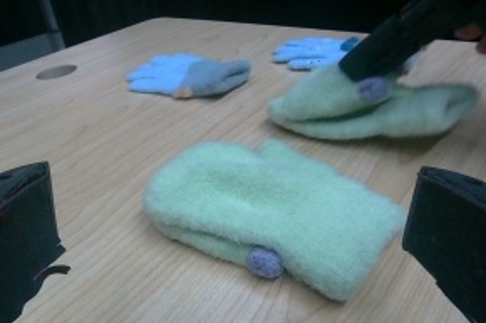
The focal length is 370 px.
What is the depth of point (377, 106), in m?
0.226
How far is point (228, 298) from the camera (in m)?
0.152
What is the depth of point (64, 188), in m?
0.234
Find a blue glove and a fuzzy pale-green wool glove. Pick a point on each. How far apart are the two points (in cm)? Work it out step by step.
Blue glove: at (181, 76), depth ~ 34.8 cm
Fuzzy pale-green wool glove: at (262, 206), depth ~ 17.1 cm
Gap in the image plane ~ 11.4 cm
Depth gap = 34.8 - 17.1 = 17.7 cm
Distance = sqrt(gap in the image plane**2 + depth gap**2) = sqrt(11.4**2 + 17.7**2) = 21.1 cm
